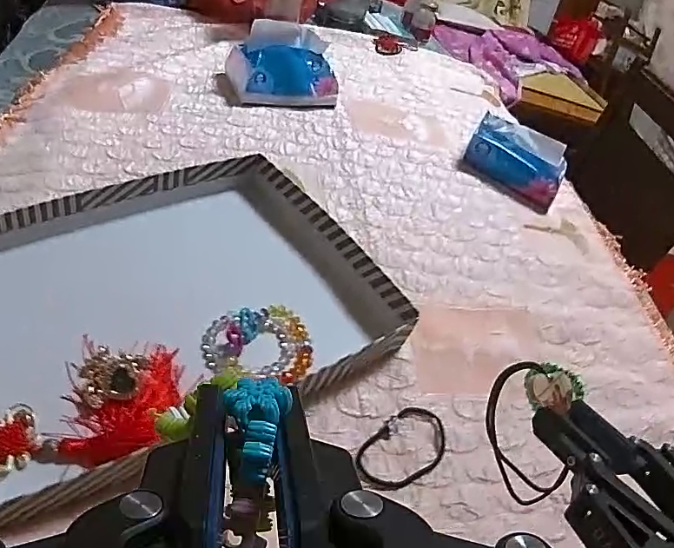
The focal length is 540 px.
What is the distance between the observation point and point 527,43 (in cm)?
251.1

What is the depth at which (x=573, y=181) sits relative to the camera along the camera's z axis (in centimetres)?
122.3

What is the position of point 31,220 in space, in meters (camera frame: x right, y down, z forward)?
(-0.240, -0.044, 0.372)

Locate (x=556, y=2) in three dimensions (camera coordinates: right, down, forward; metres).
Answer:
(1.568, -1.810, 3.091)

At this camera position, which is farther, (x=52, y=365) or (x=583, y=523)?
(x=52, y=365)

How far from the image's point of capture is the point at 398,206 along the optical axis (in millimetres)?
567

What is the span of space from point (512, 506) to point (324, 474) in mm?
317

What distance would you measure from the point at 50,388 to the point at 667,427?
21.54 inches

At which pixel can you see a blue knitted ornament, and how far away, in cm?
[257,421], 10.8 cm

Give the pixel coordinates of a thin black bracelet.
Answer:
[403,445]

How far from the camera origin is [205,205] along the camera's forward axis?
47.7cm

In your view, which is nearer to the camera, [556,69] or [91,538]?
[91,538]

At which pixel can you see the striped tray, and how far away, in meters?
(338,252), 0.454 meters

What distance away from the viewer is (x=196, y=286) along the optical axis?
1.331 ft

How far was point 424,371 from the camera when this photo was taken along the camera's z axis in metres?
0.414

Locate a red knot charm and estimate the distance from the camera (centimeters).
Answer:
[8,434], 26.6 centimeters

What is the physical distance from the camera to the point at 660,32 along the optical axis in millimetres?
2944

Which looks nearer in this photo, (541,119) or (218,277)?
(218,277)

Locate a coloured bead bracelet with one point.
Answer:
(251, 336)

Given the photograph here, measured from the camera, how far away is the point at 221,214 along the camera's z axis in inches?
18.67

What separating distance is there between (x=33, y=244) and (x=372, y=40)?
76.7 cm

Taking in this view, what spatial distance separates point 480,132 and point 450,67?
0.384 m
